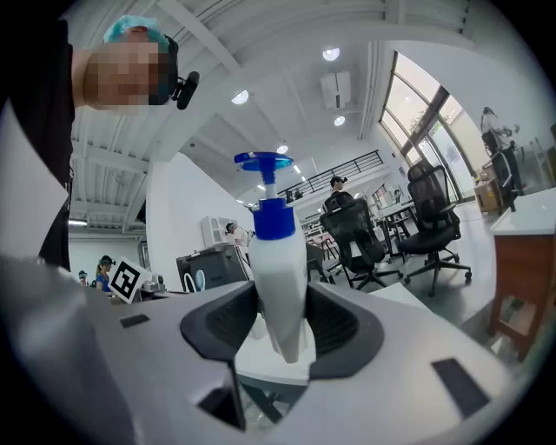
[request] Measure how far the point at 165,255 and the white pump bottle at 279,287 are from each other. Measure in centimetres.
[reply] 165 centimetres
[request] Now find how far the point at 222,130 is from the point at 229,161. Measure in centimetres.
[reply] 162 centimetres
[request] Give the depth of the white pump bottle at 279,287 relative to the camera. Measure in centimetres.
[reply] 8 centimetres
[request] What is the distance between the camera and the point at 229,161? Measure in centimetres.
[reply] 590 centimetres
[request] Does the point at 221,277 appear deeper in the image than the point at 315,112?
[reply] No
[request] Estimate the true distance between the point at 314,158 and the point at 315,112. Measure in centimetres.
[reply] 232 centimetres
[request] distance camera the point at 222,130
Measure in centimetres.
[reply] 446 centimetres
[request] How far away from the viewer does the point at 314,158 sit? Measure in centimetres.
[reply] 642 centimetres
